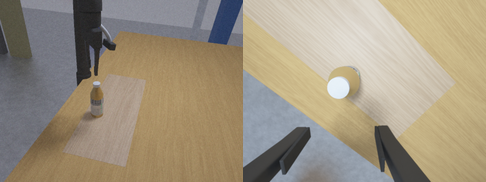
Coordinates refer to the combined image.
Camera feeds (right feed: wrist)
Tell me how far it is between the bottle at (341, 83) and the surface at (428, 4). (in mm) Digits only.
=> 307
Tell me whether the surface at (324, 40) is closer to the camera than the bottle at (341, 83). Answer yes or no.
=> no
Camera distance of the surface at (449, 37) (mm)? Digits only.
=> 309
In this photo, does the surface at (428, 4) lie less than 100 mm from the point the shot was taken from? Answer yes or no.
=> no
between the surface at (356, 144) and the surface at (410, 28) which is further from camera
=> surface at (356, 144)
